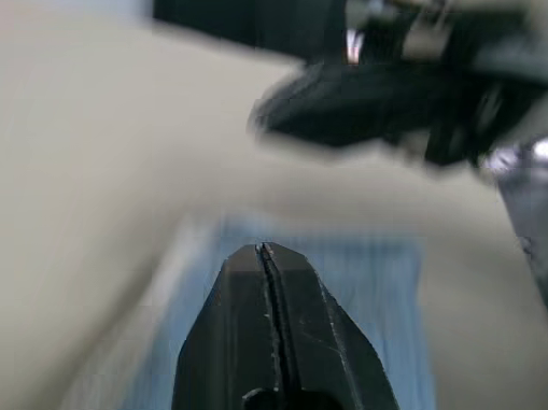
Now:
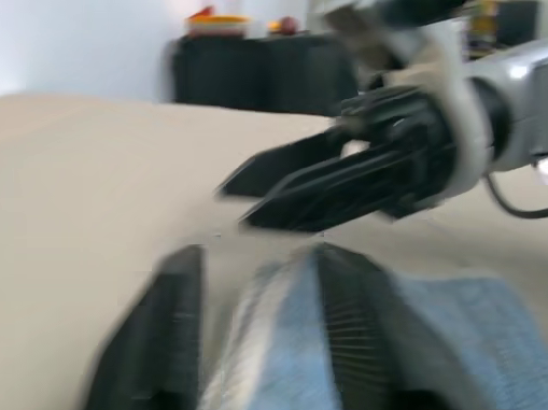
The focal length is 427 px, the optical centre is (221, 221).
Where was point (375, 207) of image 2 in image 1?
moved
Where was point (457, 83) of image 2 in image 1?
moved
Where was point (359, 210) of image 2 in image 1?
moved
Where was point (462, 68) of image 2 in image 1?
moved
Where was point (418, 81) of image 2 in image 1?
moved
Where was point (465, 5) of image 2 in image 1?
moved
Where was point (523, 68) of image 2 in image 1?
moved
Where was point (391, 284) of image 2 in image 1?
on the gripper
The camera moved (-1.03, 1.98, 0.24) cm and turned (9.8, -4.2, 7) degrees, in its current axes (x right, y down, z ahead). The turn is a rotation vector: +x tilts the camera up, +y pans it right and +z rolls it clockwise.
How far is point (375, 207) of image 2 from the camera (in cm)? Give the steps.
Match in image 1: it moved, so can't triangulate
Estimated depth ≈ 18.5 cm
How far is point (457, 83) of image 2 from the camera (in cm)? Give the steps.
Match in image 1: it moved, so can't triangulate
Estimated depth ≈ 17.6 cm
